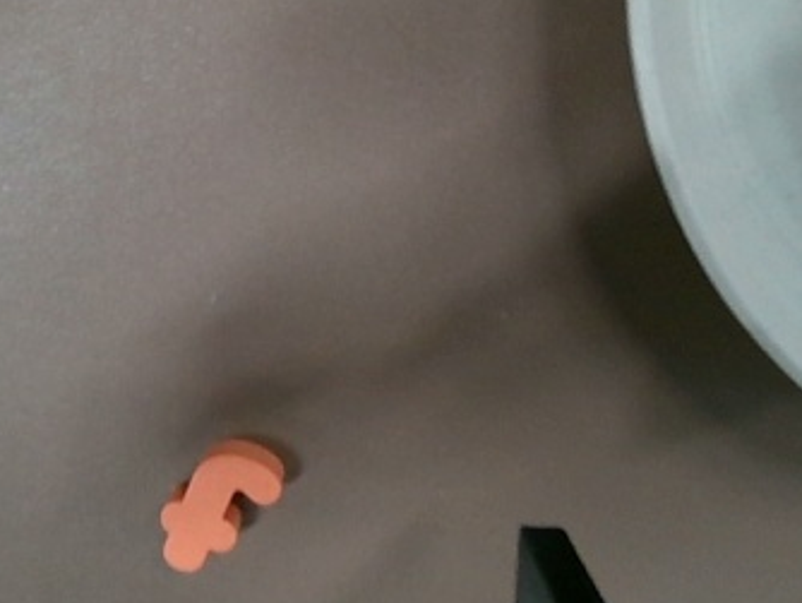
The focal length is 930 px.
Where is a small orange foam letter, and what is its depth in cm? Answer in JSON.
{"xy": [202, 522], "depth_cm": 19.6}
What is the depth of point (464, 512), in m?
0.199
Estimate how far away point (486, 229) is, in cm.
18.7
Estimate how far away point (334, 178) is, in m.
0.188
